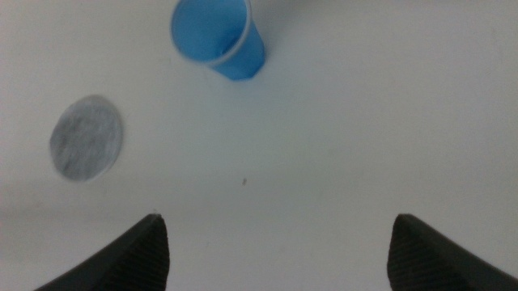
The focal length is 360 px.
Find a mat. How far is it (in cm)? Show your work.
Location: (87, 137)
Opposite edges: (67, 179), (107, 99)
Size in pixels = sqrt((107 - 67)^2 + (179 - 99)^2) = 89 px
Actual size ≈ 9.9 cm
Depth = focal length * actual size / size in pixels = 360 * 9.9 / 89 = 40.0 cm
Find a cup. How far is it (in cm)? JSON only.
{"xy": [217, 36], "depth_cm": 34.3}
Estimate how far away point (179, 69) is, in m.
0.390
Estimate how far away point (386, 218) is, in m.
0.300
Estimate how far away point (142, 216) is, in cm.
37.4
